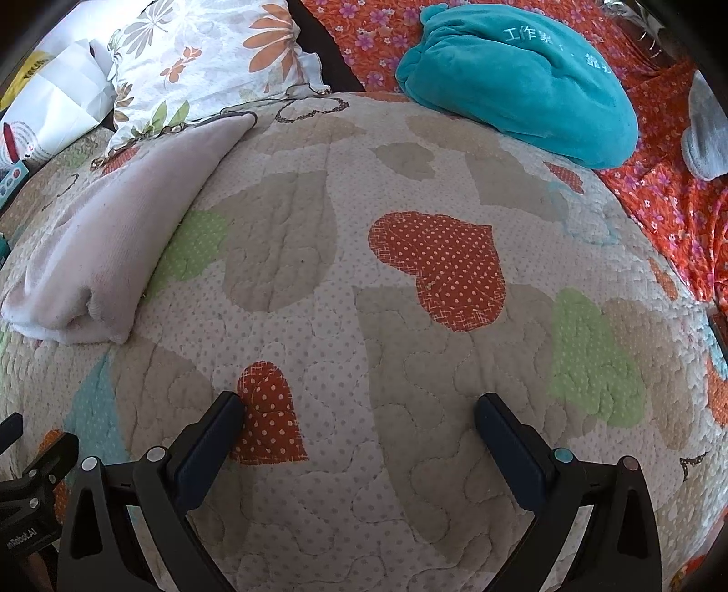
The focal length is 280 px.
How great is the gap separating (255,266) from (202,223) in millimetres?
69

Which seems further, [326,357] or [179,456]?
[326,357]

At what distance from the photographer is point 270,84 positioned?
316mm

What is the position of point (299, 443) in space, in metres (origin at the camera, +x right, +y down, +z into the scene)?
(-0.023, 0.050, 0.098)

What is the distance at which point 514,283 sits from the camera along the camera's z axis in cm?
14.8

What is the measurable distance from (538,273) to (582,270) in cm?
5.2

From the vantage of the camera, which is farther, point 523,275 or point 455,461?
point 523,275

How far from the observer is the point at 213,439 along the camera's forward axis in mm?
77

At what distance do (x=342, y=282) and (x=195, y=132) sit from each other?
212mm

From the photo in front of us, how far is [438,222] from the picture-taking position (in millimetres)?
177

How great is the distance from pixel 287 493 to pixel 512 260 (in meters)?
0.18

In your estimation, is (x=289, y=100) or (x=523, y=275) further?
(x=289, y=100)

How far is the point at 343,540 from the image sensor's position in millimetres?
77

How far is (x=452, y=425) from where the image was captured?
0.10 metres

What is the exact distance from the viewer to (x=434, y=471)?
0.09 meters

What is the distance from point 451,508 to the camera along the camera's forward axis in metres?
0.08

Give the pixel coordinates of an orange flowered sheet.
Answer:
(659,191)

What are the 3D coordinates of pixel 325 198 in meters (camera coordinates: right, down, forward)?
(-0.024, -0.081, 0.185)
